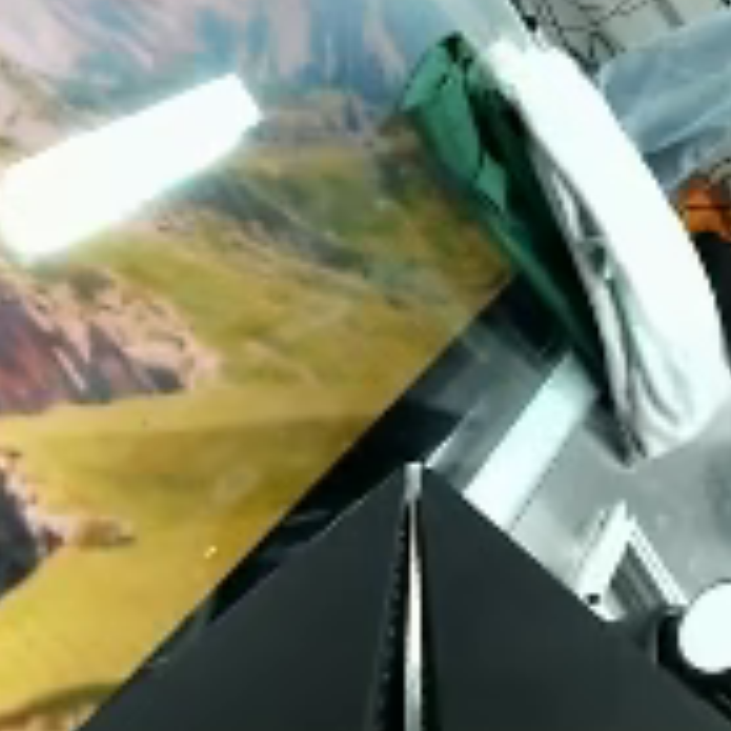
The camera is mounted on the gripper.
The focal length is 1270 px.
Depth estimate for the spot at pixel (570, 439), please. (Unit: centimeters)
90.9 centimeters

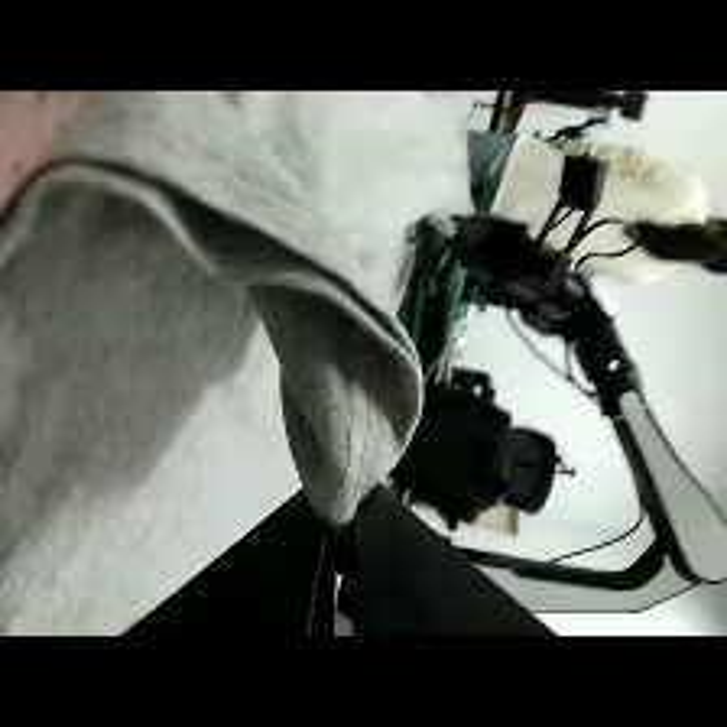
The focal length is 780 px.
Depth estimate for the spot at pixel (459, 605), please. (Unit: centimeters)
10.6 centimeters

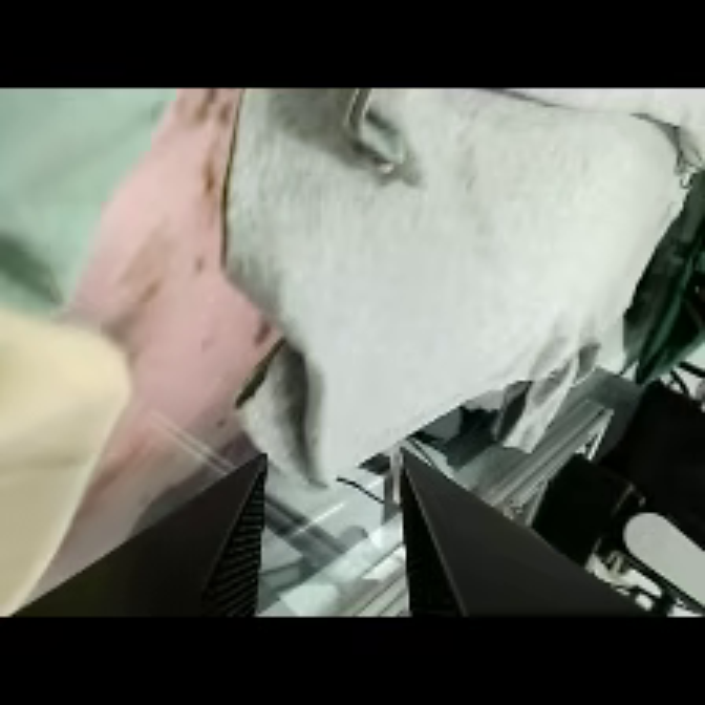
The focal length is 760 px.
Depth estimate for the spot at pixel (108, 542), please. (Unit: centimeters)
31.7 centimeters

